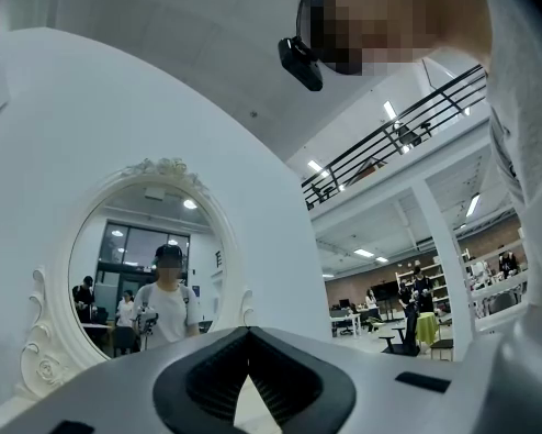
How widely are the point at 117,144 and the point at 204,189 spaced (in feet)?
1.091

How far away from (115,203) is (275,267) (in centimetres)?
61.7

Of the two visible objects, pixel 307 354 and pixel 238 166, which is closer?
pixel 307 354

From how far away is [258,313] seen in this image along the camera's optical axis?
0.505 m

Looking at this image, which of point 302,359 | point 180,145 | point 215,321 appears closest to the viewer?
point 302,359

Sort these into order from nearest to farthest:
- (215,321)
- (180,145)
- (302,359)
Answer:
(302,359) < (215,321) < (180,145)

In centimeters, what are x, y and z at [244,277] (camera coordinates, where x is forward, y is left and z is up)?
(52.4, 8.8, -20.2)

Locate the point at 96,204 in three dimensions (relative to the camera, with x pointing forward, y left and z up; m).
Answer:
(0.296, 0.450, 0.051)

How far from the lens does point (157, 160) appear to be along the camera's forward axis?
46.2 centimetres

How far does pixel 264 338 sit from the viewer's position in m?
0.074

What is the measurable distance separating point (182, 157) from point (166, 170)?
0.112 m

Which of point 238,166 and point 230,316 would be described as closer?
point 230,316

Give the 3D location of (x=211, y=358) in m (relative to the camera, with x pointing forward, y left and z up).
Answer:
(0.053, 0.025, -0.061)

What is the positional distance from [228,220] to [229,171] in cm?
24.7

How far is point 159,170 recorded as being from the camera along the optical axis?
450mm

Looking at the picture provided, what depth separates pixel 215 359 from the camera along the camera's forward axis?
0.055 meters

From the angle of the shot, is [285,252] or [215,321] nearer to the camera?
[215,321]

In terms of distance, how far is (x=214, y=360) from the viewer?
0.178 feet

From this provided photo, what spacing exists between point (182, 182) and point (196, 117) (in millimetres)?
443

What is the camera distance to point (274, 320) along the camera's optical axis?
0.549m

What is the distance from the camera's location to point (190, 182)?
1.693 feet

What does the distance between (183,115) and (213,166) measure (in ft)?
1.019

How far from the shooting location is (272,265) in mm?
665
